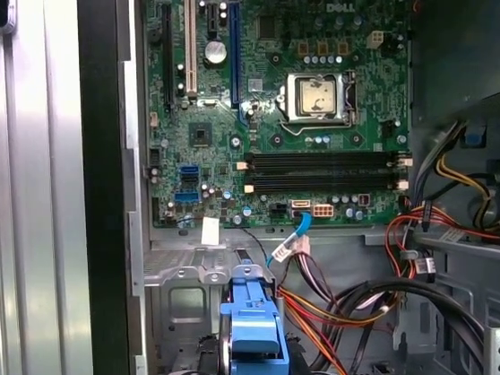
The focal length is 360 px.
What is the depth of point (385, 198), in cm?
33.8
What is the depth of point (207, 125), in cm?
33.0
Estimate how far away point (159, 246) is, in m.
0.34
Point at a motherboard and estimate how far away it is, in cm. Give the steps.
Pixel: (279, 102)
Edges: (149, 113), (408, 113)
Span in pixels = 408 - 149 = 259 px
Physical span ≈ 24.4 cm
Distance = focal length * physical span / span in pixels = 360 * 24.4 / 259 = 33.9 cm
